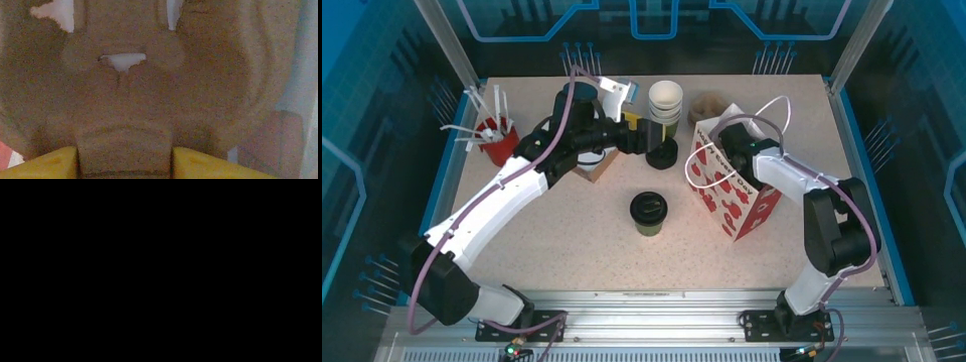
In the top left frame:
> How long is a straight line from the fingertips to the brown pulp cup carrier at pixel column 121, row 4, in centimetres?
6.3 cm
